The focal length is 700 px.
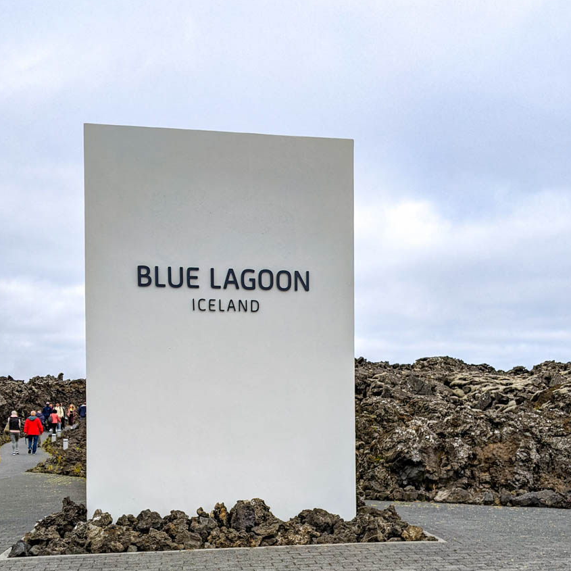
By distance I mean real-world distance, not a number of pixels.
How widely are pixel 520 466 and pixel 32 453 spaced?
1772 cm

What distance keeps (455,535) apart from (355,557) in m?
2.13

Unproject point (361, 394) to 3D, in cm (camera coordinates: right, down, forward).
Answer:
(225, 323, 2080)

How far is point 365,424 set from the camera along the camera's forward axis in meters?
17.8

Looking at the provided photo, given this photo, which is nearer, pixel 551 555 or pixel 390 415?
pixel 551 555

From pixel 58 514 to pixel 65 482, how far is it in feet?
25.3

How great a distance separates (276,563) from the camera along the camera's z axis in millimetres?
7906

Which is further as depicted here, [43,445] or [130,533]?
[43,445]

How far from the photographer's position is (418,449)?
14.4 metres

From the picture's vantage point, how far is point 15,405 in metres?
36.8

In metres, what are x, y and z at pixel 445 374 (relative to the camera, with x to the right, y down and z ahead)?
(6.54, 3.62, 28.61)

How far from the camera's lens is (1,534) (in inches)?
384

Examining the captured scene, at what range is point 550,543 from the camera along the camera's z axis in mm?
9182

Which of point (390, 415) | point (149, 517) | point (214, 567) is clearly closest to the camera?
point (214, 567)

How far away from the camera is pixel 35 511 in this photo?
469 inches

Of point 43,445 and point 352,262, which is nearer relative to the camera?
point 352,262

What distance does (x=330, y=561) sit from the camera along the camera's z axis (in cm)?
798

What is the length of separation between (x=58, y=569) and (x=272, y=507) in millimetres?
3021

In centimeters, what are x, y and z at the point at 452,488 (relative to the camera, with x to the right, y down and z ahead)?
(328, 400, 1373)

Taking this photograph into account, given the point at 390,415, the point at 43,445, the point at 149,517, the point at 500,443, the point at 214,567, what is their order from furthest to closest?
the point at 43,445
the point at 390,415
the point at 500,443
the point at 149,517
the point at 214,567

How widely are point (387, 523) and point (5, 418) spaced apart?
28.4 metres

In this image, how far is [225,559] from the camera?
8045mm

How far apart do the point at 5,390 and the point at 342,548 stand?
33.9 metres
